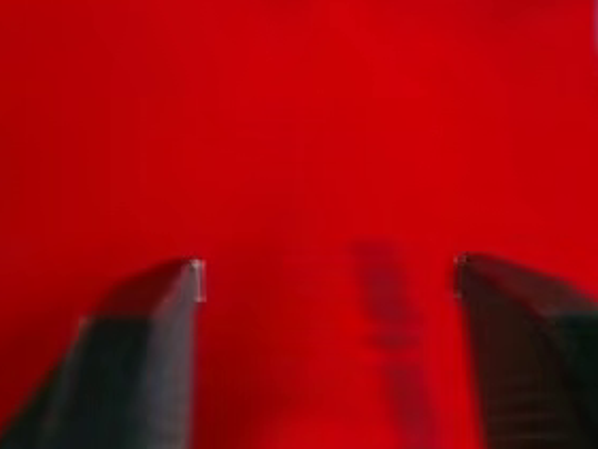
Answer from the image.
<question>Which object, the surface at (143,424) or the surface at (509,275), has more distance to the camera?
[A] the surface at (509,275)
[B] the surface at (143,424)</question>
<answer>A</answer>
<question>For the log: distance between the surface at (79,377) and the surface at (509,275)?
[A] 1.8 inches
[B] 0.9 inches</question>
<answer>A</answer>
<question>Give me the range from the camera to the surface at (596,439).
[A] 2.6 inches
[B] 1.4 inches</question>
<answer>A</answer>
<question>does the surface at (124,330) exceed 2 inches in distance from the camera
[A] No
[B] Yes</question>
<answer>B</answer>
